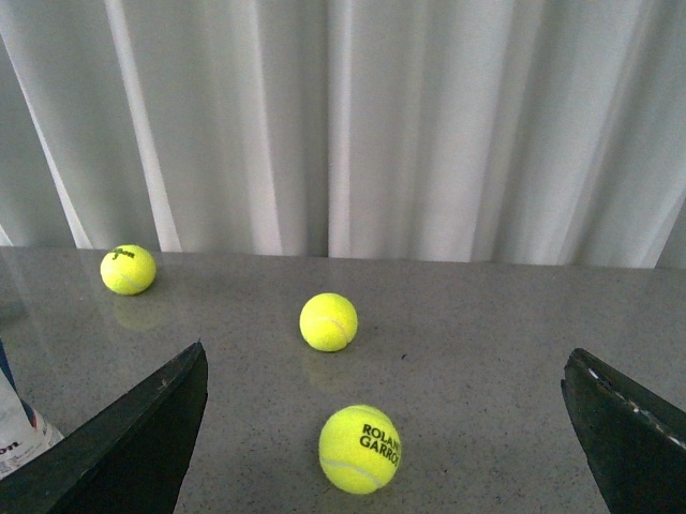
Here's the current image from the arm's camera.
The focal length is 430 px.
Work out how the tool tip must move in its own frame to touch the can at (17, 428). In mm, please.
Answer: left: 238, down: 181, forward: 122
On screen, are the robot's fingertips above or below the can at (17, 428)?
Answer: above
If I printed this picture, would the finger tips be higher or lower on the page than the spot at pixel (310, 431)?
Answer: higher
